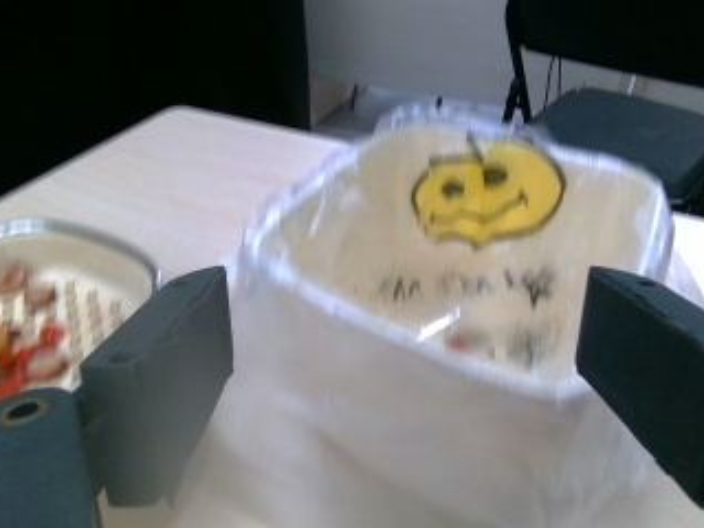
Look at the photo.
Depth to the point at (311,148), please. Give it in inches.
23.6
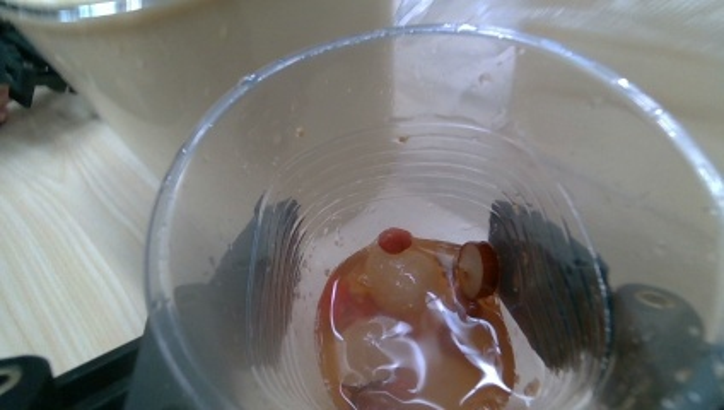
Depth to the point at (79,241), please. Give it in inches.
9.2
